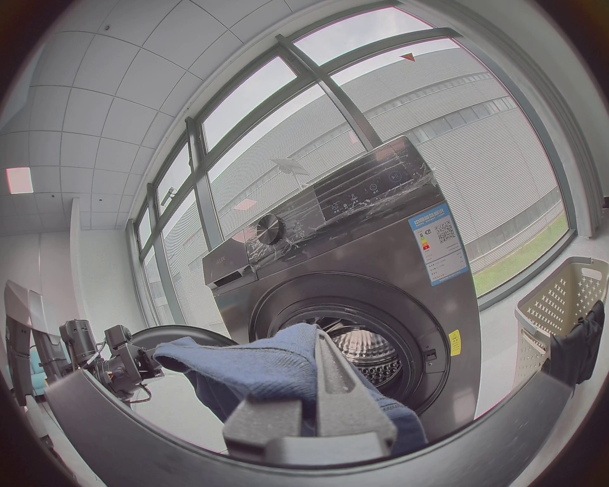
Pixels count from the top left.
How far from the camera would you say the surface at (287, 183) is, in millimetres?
Somewhere near 1172 mm.

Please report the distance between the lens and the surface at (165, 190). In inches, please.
Looks like 78.6 in.

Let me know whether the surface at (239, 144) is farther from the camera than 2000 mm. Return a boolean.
False

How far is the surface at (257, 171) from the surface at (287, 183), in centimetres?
They're about 34.1 cm apart.

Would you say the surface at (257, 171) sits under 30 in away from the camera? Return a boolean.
False

